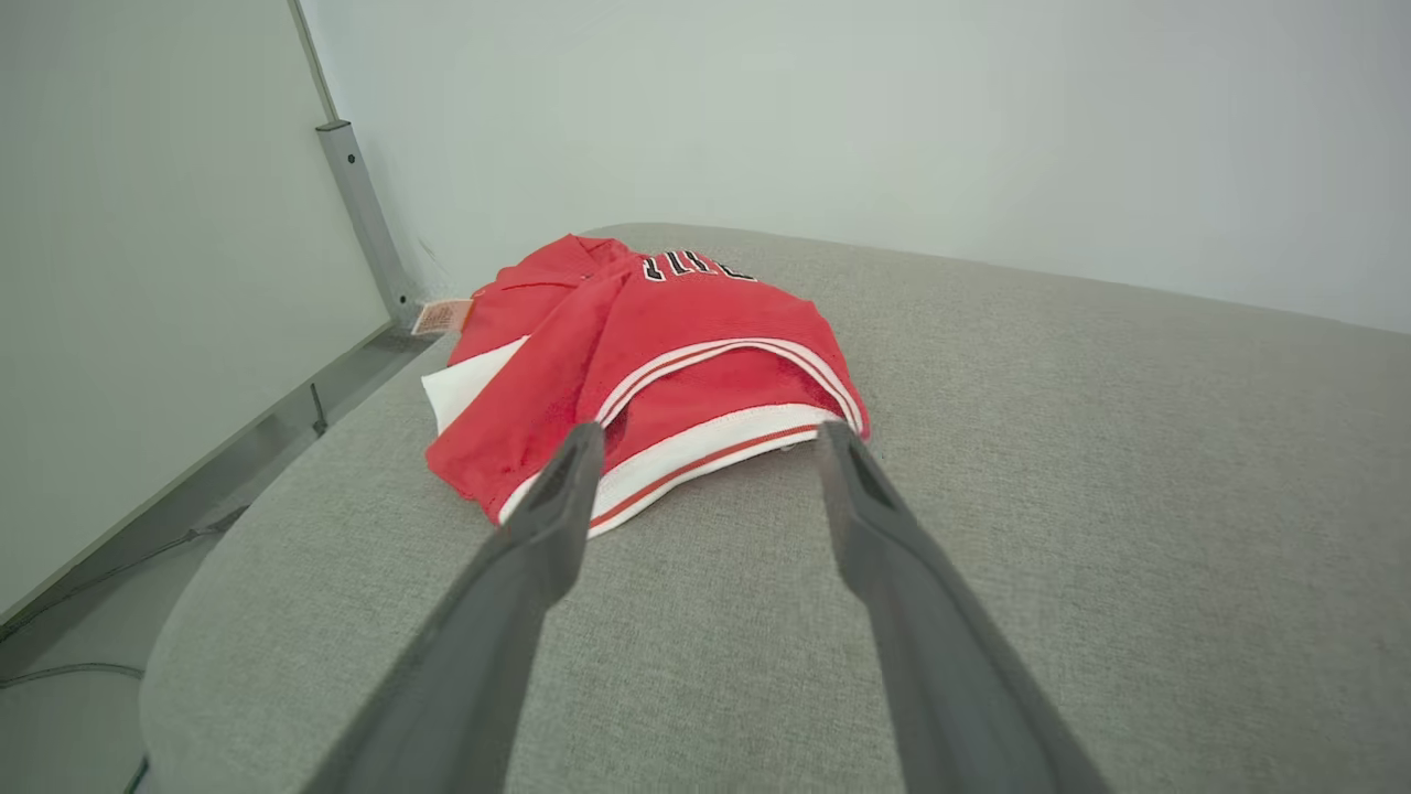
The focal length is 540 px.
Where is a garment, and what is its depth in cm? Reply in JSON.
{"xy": [654, 345], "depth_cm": 26.8}
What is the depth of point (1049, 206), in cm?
54.5
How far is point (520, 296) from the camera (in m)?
0.315
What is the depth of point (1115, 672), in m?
0.181
